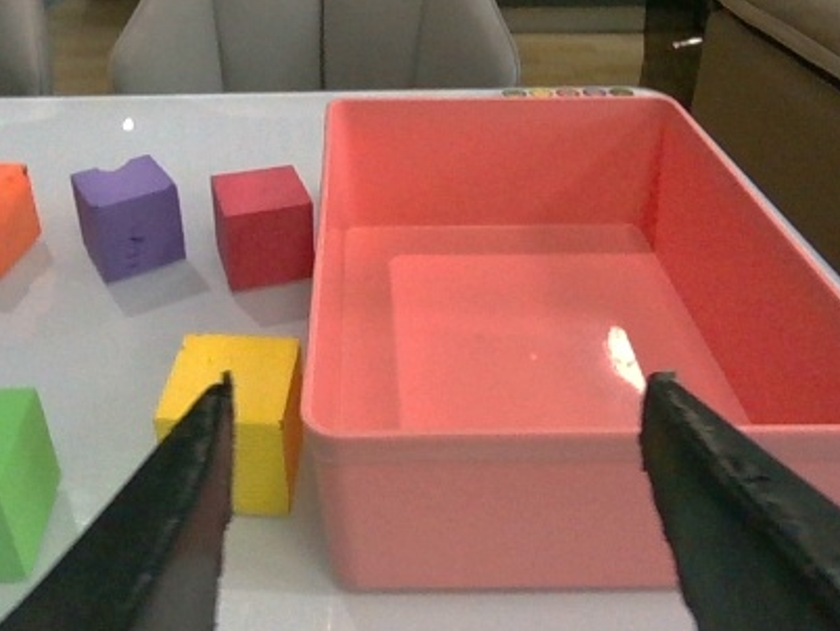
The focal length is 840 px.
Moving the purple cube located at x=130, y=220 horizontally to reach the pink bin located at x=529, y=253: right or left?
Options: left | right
right

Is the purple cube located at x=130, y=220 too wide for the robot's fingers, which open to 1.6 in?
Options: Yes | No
Yes

